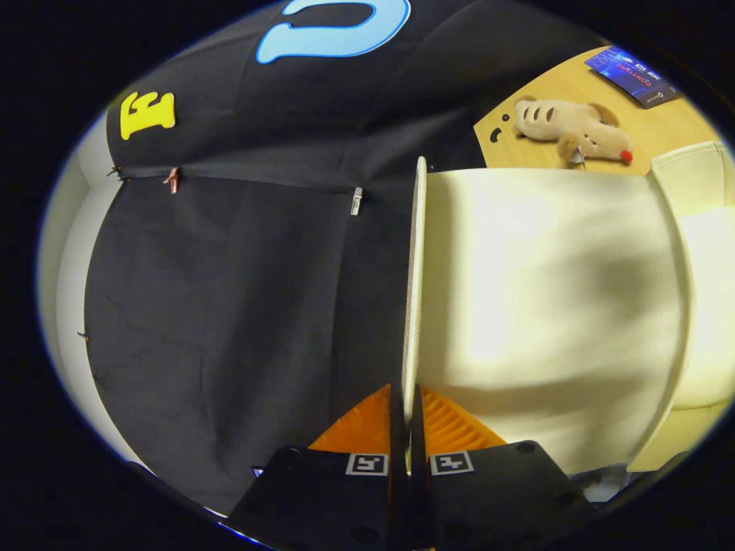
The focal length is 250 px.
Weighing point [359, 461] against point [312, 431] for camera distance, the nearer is point [359, 461].
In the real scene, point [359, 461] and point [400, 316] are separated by 74 centimetres, point to point.
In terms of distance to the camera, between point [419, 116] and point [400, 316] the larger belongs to point [400, 316].
